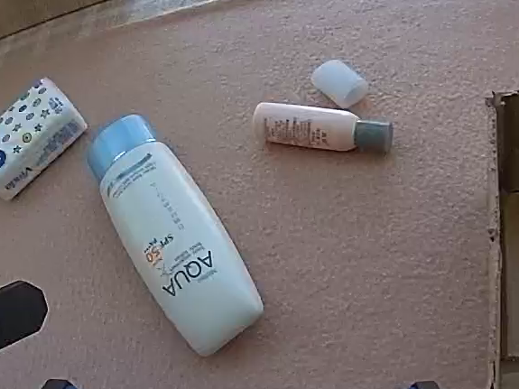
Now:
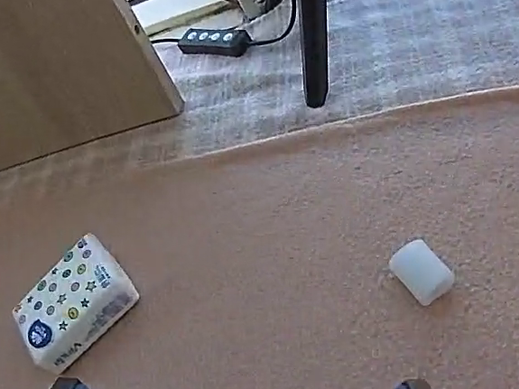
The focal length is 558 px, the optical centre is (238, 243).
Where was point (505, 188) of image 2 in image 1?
[415, 27]
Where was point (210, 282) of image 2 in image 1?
[153, 109]
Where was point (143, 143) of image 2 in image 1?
[96, 17]
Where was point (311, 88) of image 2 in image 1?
out of view
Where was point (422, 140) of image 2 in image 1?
out of view
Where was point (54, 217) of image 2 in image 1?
[11, 82]
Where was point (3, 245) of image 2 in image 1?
out of view
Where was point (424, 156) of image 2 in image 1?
[345, 7]
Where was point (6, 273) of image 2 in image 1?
out of view
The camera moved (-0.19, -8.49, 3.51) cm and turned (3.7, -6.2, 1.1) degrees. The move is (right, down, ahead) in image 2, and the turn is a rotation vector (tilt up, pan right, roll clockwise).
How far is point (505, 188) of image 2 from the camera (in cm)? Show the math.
In image 1: (415, 27)
Lens distortion: too large to triangulate
Estimated depth ≈ 26.7 cm
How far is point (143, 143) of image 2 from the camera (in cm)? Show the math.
In image 1: (96, 17)
Lens distortion: too large to triangulate
Estimated depth ≈ 42.2 cm
